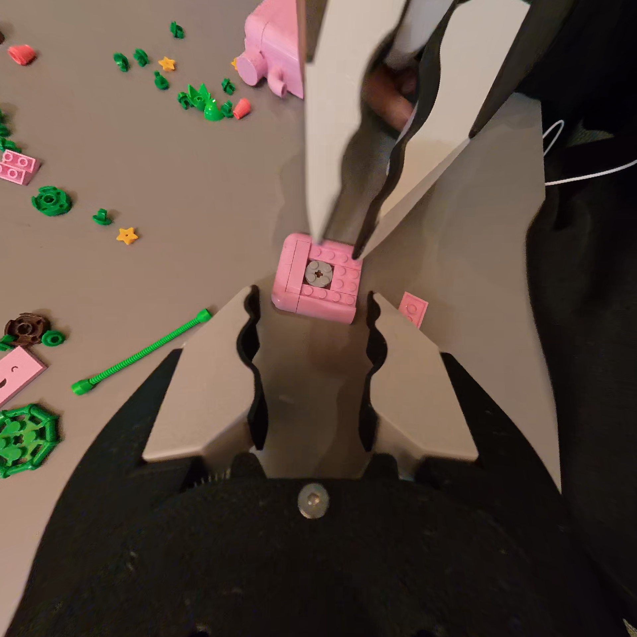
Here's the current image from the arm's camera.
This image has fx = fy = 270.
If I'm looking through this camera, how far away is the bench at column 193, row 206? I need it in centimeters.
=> 15.9 cm
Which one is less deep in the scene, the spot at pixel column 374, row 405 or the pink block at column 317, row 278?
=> the spot at pixel column 374, row 405
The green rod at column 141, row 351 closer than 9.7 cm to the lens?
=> no
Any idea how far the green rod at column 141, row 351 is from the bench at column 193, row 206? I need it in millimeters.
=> 88 mm
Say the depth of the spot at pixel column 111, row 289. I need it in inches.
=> 5.6 in
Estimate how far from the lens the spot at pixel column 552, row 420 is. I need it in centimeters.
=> 15.9 cm
